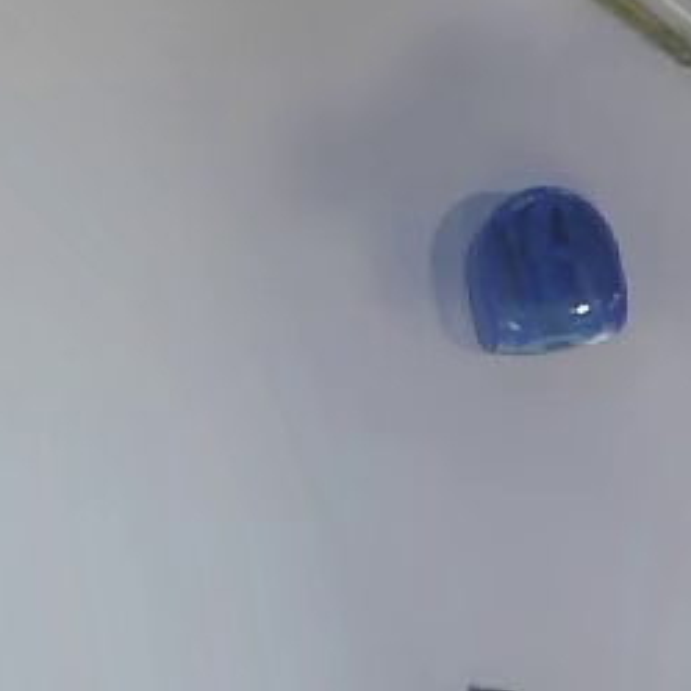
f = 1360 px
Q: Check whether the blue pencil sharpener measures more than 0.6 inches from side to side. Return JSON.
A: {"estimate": true}
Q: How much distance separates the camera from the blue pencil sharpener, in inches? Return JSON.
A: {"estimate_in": 13}
